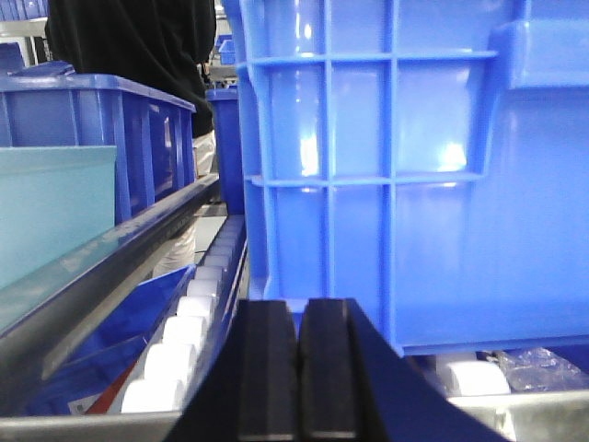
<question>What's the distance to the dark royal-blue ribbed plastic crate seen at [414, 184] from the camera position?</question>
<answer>22.8 centimeters.</answer>
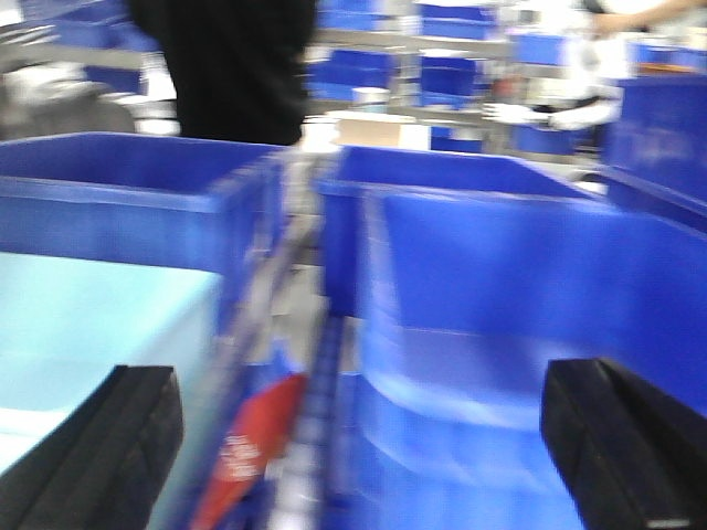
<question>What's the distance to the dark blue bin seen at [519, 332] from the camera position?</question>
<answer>63.5 centimeters.</answer>
